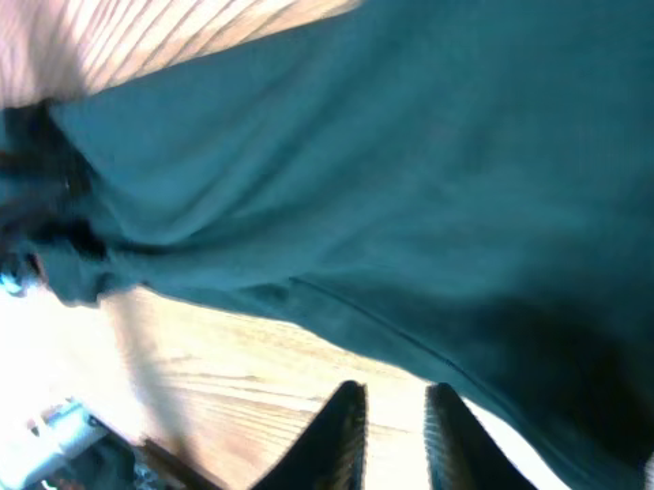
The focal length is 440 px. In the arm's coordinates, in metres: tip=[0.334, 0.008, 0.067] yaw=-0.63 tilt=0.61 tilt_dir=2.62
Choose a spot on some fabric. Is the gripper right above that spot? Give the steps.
Fabric: at (502, 185)
Going straight down, the gripper lands at: (524, 259)
Error right in the image ≈ -0.010 m
Error up in the image ≈ 0.025 m
Image right, in the arm's axes = (cos(yaw), sin(yaw)) = (cos(-0.63), sin(-0.63)) = (0.808, -0.589)
Image up, in the arm's axes = (-sin(yaw), cos(yaw)) = (0.589, 0.808)
Move = error right × image right + error up × image up = -0.010 × (0.808, -0.589) + 0.025 × (0.589, 0.808) = (0.007, 0.026) m
New position = tip + move = (0.334, 0.008) + (0.007, 0.026) = (0.341, 0.034) m
Length of the move = √(0.007² + 0.026²) = 0.027 m
Lined up (within 0.02 m)? 0.027 ≥ 0.02, so no
